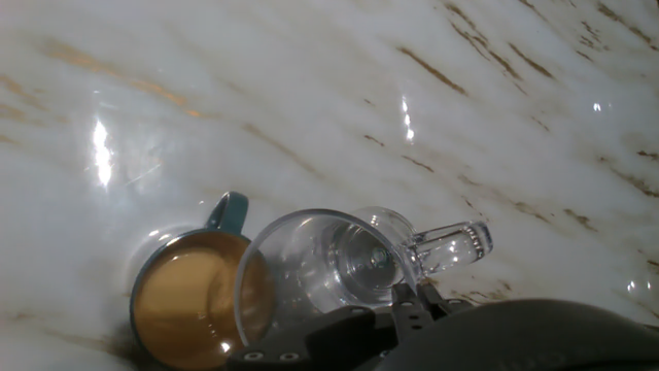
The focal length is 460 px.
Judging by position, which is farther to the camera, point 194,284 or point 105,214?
point 105,214

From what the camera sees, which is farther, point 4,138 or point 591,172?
point 591,172

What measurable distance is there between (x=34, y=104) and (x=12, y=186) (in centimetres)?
6.0

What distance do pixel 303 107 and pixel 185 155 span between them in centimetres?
11.0

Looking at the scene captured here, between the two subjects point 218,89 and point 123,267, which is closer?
point 123,267

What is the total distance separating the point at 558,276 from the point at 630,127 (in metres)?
0.223

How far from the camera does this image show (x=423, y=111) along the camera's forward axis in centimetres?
46.5

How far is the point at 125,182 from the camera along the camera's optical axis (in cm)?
35.3

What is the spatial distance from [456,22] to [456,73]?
0.056m

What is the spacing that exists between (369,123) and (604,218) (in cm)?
32.3

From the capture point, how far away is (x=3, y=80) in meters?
0.327

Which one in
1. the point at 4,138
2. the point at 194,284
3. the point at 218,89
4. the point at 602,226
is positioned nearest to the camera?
the point at 194,284

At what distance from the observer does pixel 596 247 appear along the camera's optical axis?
0.543 metres

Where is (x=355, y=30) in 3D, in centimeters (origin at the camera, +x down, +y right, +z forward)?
(-14.9, 1.9, 44.2)

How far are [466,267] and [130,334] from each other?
0.312 m

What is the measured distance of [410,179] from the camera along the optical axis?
0.453 meters

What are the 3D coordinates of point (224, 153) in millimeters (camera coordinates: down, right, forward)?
(-28, -92, 385)

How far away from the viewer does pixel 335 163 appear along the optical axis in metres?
0.423

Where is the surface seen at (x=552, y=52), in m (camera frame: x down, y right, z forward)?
(-0.157, 0.251, 0.542)

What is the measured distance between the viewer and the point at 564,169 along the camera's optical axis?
1.751ft

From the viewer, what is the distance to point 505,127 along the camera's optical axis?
504 mm

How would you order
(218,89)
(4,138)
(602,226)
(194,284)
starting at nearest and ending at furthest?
(194,284)
(4,138)
(218,89)
(602,226)

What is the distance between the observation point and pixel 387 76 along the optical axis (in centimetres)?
45.2
